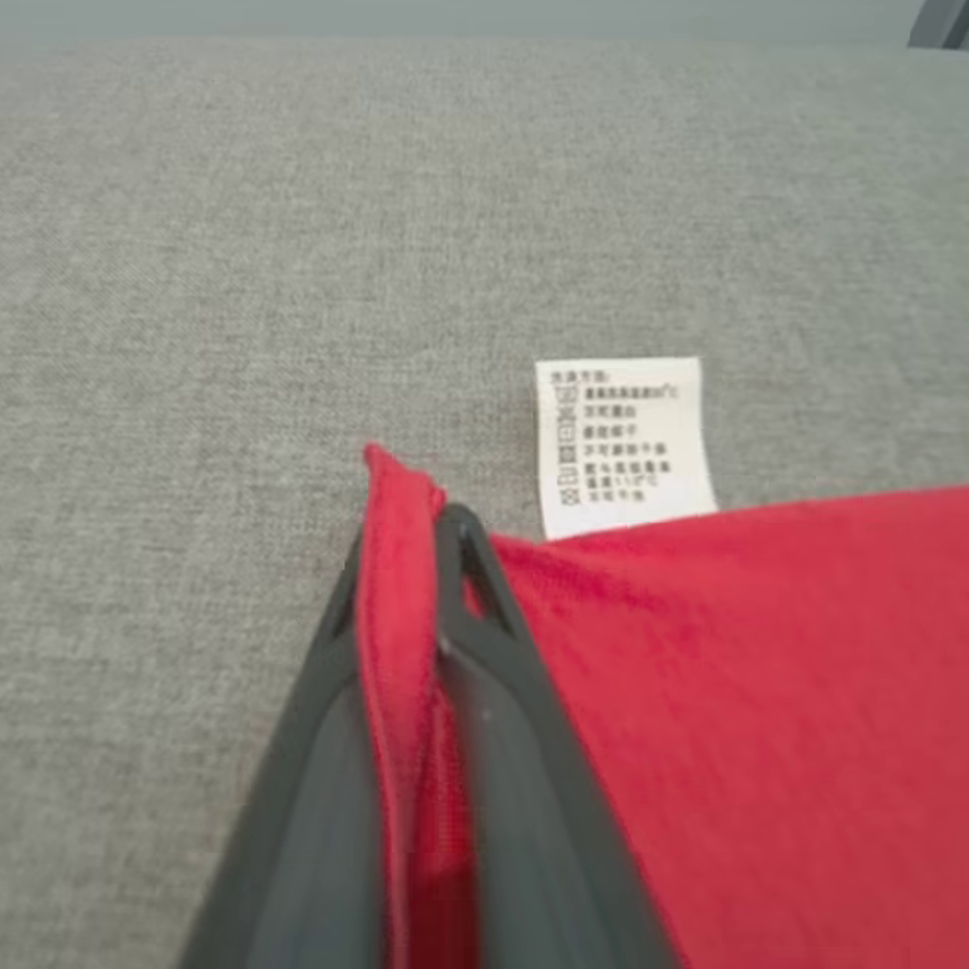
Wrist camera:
**Question:** Check whether the width of the small white label is under 11 mm. (yes/no)
**Answer:** No.

**Question:** camera to the small white label distance pls
In mm, please.
**Answer:** 112 mm.

